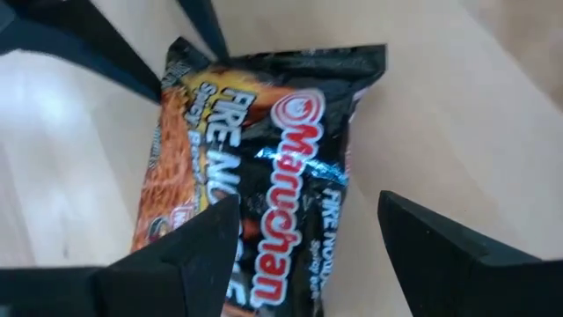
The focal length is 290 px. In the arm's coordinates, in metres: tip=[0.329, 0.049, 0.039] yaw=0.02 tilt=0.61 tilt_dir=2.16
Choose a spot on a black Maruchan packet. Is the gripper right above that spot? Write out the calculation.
Black Maruchan packet: at (259, 109)
Going straight down, the gripper lands at: (313, 205)
Error right in the picture ≈ -0.021 m
Error up in the picture ≈ 0.040 m
Picture right, in the arm's axes = (cos(yaw), sin(yaw)) = (cos(0.02), sin(0.02)) = (1.000, 0.020)
Picture up, in the arm's axes = (-sin(yaw), cos(yaw)) = (-0.020, 1.000)
Move = error right * picture right + error up * picture up = -0.021 * (1.000, 0.020) + 0.040 * (-0.020, 1.000) = (-0.022, 0.040) m
Target = tip + move = (0.329, 0.049) + (-0.022, 0.040) = (0.307, 0.089) m
Length of the move = sqrt((-0.022)^2 + 0.040^2) = 0.046 m
Lined up (within 0.02 m)? 0.046 >= 0.02, so no
